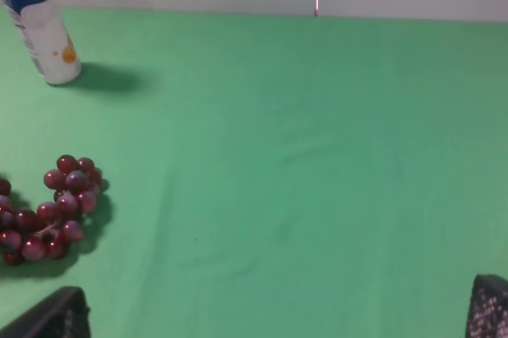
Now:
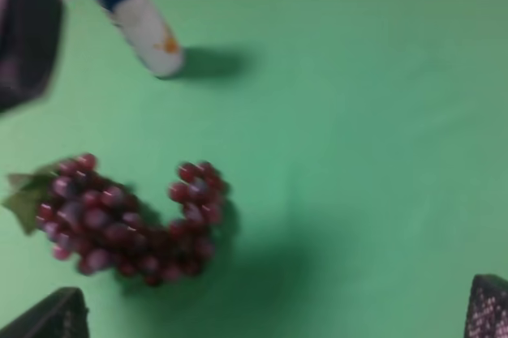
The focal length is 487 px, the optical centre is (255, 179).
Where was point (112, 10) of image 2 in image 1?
[18, 12]
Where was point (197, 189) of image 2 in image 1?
[74, 176]
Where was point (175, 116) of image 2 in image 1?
[63, 119]
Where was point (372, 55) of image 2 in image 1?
[250, 93]
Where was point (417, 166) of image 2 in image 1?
[275, 180]
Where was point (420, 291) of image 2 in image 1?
[264, 275]
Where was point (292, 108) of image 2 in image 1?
[176, 124]
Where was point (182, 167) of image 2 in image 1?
[62, 158]
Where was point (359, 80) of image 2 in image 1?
[237, 110]
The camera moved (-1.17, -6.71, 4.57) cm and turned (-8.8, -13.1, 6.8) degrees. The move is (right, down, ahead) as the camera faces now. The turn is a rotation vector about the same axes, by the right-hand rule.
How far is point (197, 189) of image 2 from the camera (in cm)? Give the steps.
Match in image 1: (74, 176)
Lens distortion: small
With the camera's turn undone = (74, 176) rotated by (8.8, 13.1, -6.8) degrees = (188, 117)
Disparity in y = 117 - 189 = -72 px
Pixels from centre = 117 - 179 = -62 px
Depth = (focal length * move down - pixels from centre * move ahead) / disparity = (487 * (-6.71) - (-62) * 4.57) / (-72) = (-3267.77 - (-283.34)) / (-72) = -2984.43 / (-72) = 41.5 cm
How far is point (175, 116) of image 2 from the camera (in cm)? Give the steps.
Match in image 1: (63, 119)
Lens distortion: small
With the camera's turn undone = (63, 119) rotated by (8.8, 13.1, -6.8) degrees = (170, 63)
Disparity in y = 63 - 116 = -53 px
Pixels from centre = 63 - 179 = -116 px
Depth = (focal length * move down - pixels from centre * move ahead) / disparity = (487 * (-6.71) - (-116) * 4.57) / (-53) = (-3267.77 - (-530.12)) / (-53) = -2737.65 / (-53) = 51.7 cm
